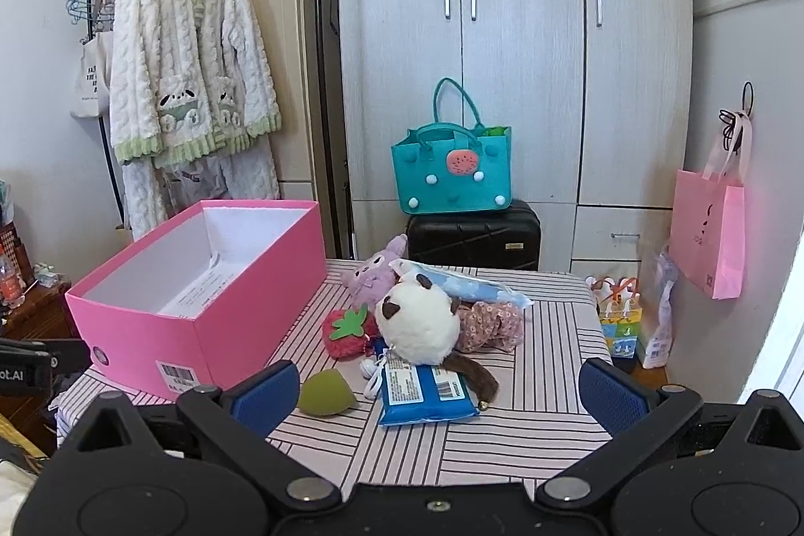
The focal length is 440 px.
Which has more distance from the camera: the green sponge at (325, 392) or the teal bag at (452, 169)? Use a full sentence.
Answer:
Of the teal bag at (452, 169) and the green sponge at (325, 392), the one sitting further away is the teal bag.
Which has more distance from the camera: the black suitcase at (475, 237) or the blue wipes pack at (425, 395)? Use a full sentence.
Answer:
Of the blue wipes pack at (425, 395) and the black suitcase at (475, 237), the one sitting further away is the black suitcase.
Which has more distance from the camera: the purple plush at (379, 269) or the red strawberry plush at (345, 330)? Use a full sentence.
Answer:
Of the red strawberry plush at (345, 330) and the purple plush at (379, 269), the one sitting further away is the purple plush.
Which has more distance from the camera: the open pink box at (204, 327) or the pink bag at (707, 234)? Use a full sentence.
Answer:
Of the pink bag at (707, 234) and the open pink box at (204, 327), the one sitting further away is the pink bag.
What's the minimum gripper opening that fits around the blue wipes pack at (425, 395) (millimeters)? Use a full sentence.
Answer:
The span of the blue wipes pack at (425, 395) from edge to edge is 81 mm.
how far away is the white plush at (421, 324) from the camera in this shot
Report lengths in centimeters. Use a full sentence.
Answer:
The distance from the camera to the white plush at (421, 324) is 39.1 cm.
